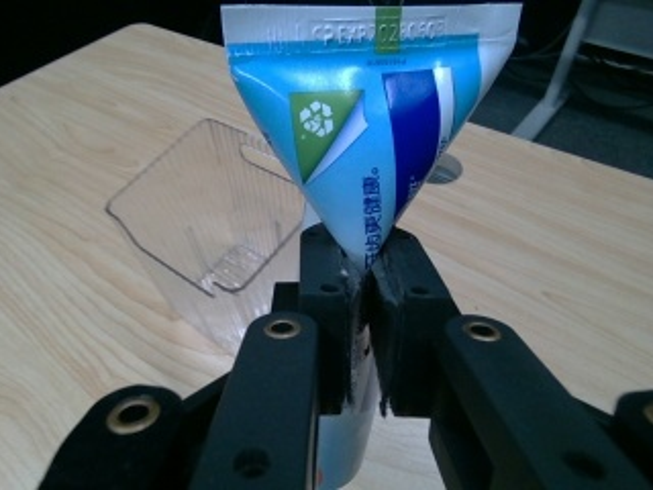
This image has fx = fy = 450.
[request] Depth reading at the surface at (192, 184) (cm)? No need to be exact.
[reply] approximately 30 centimeters
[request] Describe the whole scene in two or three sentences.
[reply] A black two-jawed gripper is squeezing a mostly blue and white tube-like package, with its flat sealed end pointing up. Behind it, a clear ribbed plastic container sits on a light wood-grain table. The background beyond the table is dark, with a grey metal leg visible at the upper right.
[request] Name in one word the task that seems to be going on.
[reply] Grasping
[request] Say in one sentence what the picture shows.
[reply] A black gripper holds a blue and white tube-like package above a light wooden table with a clear plastic container on it.
